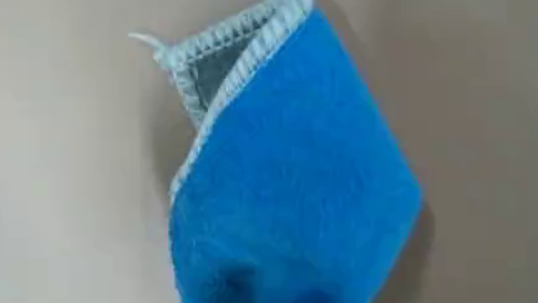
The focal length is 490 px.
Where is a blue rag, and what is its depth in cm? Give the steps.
Position in the image: (298, 195)
Edges: (171, 222), (415, 182)
Apparent size = √((415 - 171)² + (222 - 182)²) = 247 px
Physical size ≈ 7.3 cm
Distance = focal length · physical size / apparent size = 490 · 7.3 / 247 = 14.5 cm
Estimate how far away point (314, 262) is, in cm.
13.9
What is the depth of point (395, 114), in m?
0.138
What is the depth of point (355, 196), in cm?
14.1
